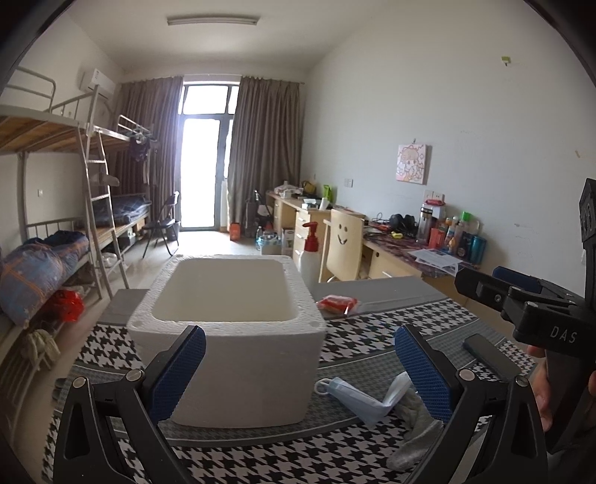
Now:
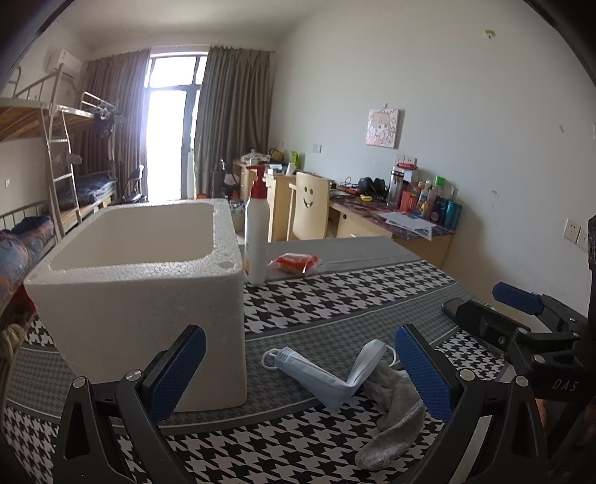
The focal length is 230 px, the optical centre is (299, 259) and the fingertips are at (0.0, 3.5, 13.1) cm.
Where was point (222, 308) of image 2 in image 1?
[308, 354]
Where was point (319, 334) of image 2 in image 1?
[360, 366]
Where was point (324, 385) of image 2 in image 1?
[366, 406]
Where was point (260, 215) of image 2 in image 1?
[312, 265]
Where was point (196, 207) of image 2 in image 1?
[267, 264]
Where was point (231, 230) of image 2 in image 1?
[306, 291]
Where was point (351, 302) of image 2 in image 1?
[386, 340]
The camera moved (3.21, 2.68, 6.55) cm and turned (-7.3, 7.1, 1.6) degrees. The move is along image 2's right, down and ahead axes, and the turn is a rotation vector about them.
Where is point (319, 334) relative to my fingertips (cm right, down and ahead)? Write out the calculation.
In image 1: (360, 366)
Lens distortion: too large to triangulate
Depth by eye ≈ 30.0 cm
Right of the camera ≈ 2.7 cm
Down from the camera ≈ 10.2 cm
Offset = (right, down, depth) − fingertips = (2.7, 10.2, 30.0) − (0.0, 3.5, 13.1) = (2.7, 6.7, 16.9) cm
Would the fingertips close on that exact spot? no
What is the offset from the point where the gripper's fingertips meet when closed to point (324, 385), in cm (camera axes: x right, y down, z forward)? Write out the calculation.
In image 1: (366, 406)
Lens distortion: too large to triangulate
Depth by eye ≈ 18.9 cm
Right of the camera ≈ 2.3 cm
Down from the camera ≈ 11.7 cm
Offset = (right, down, depth) − fingertips = (2.3, 11.7, 18.9) − (0.0, 3.5, 13.1) = (2.3, 8.2, 5.8) cm
Would the fingertips close on that exact spot? no
